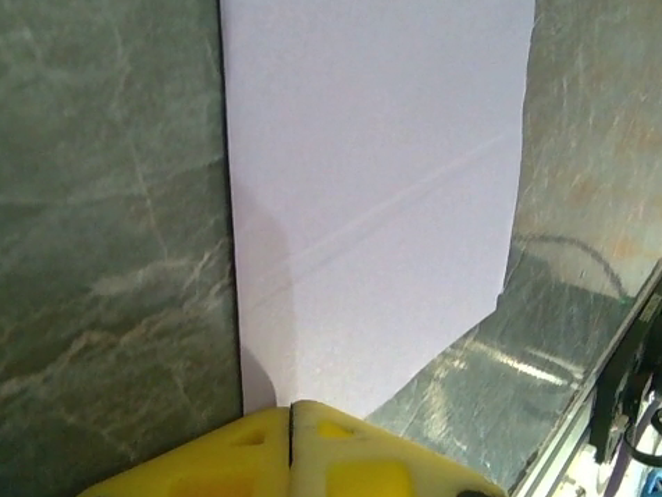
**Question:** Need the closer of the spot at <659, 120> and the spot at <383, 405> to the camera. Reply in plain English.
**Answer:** That would be the spot at <383, 405>.

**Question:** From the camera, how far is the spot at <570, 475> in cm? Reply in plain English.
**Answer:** It's about 33.3cm away.

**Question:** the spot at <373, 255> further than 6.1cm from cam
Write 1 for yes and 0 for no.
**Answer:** 1

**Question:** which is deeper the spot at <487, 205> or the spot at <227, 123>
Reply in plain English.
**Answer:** The spot at <487, 205> is farther.

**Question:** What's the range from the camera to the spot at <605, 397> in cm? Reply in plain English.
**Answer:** The depth is 33.9cm.

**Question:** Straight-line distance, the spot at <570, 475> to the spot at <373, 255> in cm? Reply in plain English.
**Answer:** My estimate is 29.4cm.

